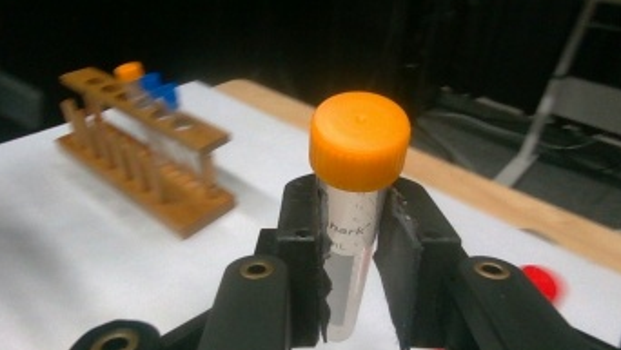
depth of the orange-capped tube near (x=354, y=196)
(Unit: m)
Looks like 0.08 meters.
What's the camera's distance to the spot at (x=129, y=207) in m?
That's 0.40 meters.
What is the distance between the camera and the spot at (x=166, y=267) in m?
0.33 meters.
which is nearer, the spot at (x=614, y=187) or the spot at (x=195, y=107)
The spot at (x=195, y=107) is the nearer one.
